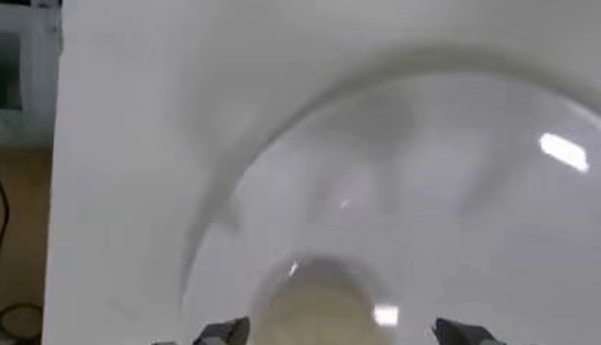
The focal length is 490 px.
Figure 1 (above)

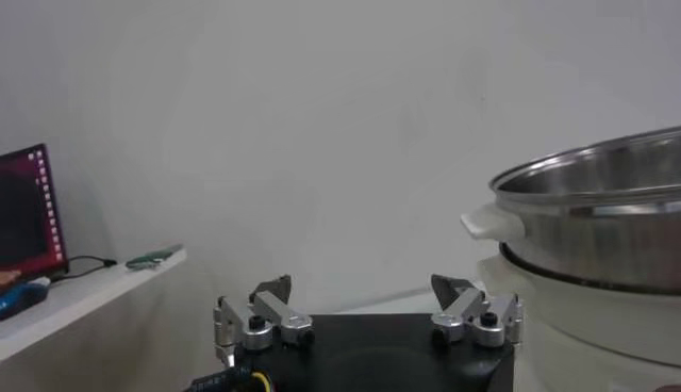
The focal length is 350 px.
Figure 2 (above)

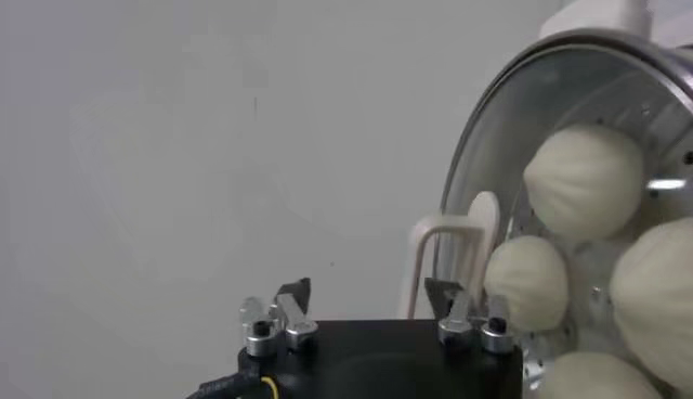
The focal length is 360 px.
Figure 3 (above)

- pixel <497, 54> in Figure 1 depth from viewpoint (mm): 309
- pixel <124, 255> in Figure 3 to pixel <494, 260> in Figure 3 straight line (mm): 501
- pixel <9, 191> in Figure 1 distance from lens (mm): 1043
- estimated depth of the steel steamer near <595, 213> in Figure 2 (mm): 251
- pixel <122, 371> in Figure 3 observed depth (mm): 521
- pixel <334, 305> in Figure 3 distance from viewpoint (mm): 534
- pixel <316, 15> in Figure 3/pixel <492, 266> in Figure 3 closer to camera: pixel <492, 266> in Figure 3
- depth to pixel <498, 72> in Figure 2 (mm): 616
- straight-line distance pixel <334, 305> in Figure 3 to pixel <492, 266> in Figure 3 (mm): 290
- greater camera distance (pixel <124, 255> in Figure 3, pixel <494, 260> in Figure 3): pixel <124, 255> in Figure 3
